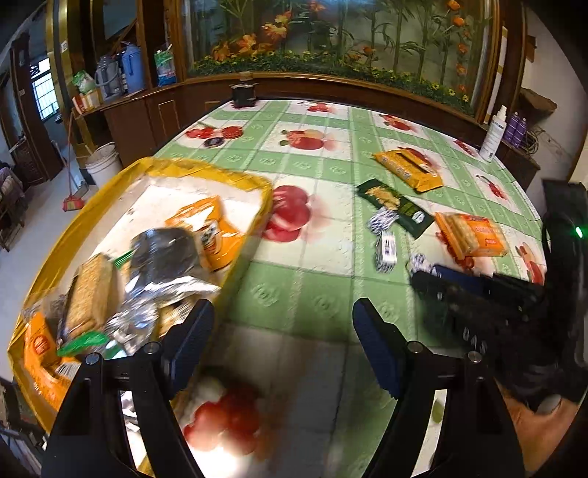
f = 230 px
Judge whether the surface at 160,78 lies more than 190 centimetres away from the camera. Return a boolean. false
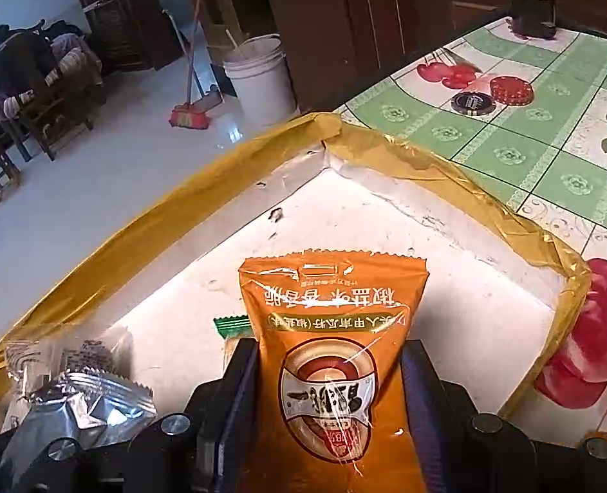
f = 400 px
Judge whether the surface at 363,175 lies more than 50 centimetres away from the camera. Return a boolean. false
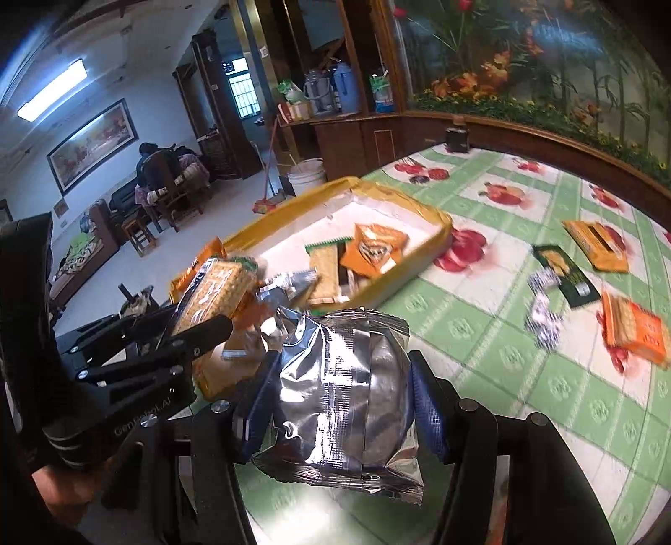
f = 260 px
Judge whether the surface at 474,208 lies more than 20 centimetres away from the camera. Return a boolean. true
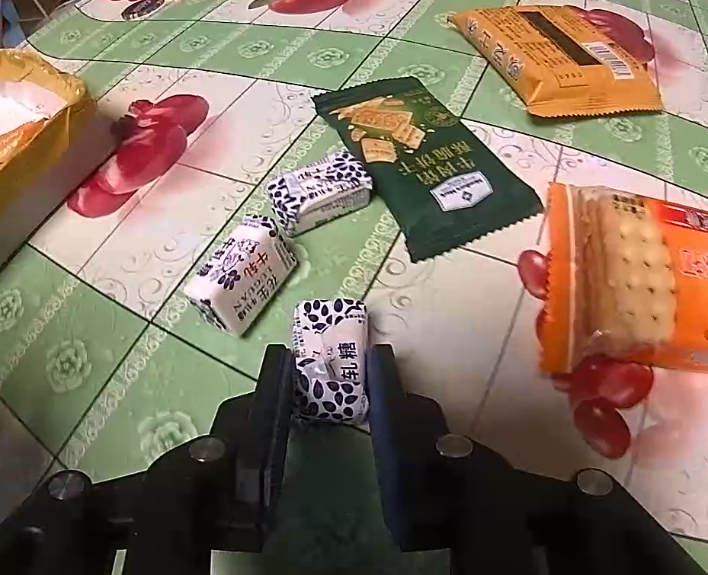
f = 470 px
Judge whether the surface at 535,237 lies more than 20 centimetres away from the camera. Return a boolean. false
